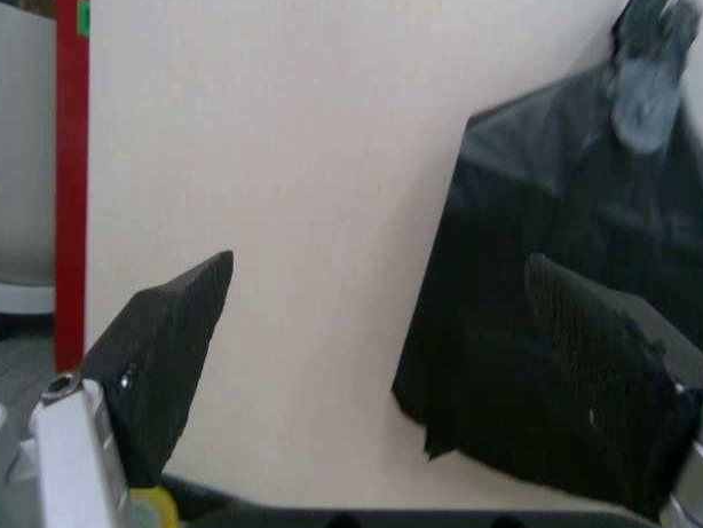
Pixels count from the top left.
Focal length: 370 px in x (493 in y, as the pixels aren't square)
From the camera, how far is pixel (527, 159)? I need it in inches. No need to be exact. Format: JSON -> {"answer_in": 15}
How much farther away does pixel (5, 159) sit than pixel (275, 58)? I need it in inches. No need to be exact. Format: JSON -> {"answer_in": 9}
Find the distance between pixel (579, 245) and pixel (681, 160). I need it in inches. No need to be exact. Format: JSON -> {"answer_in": 4}
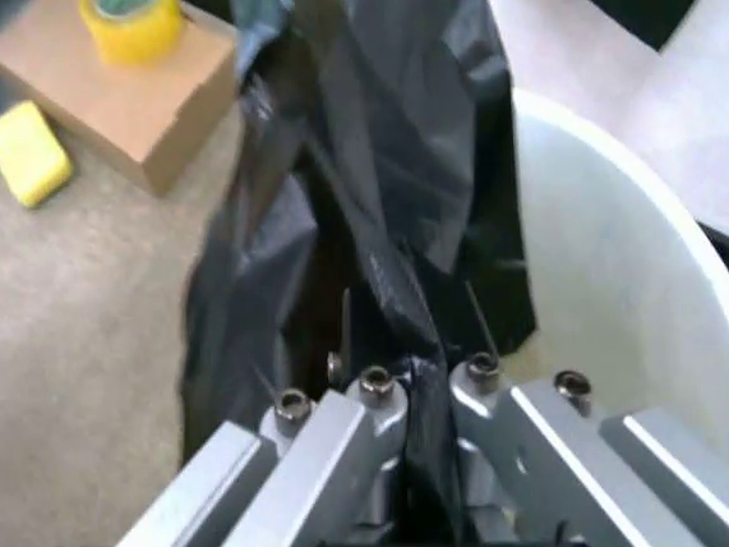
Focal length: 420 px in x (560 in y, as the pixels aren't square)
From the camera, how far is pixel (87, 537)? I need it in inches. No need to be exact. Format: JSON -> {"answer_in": 15}
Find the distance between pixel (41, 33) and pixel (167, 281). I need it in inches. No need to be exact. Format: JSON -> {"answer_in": 14}
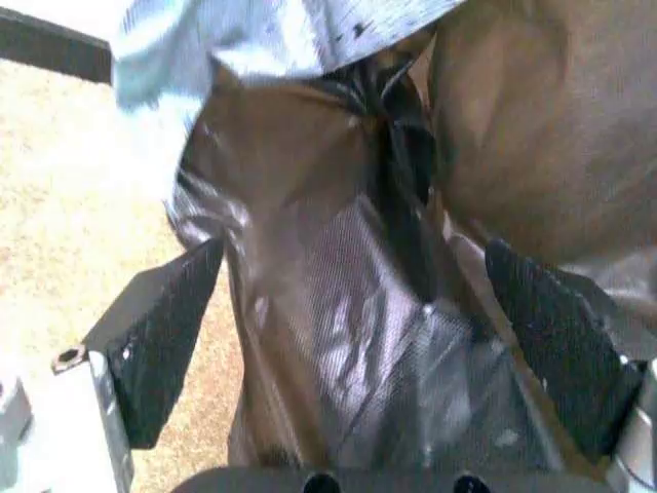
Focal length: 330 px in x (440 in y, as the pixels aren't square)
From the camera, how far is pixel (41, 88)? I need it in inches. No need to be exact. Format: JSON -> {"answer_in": 15}
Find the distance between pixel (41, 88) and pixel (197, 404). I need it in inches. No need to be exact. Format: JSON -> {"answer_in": 13}
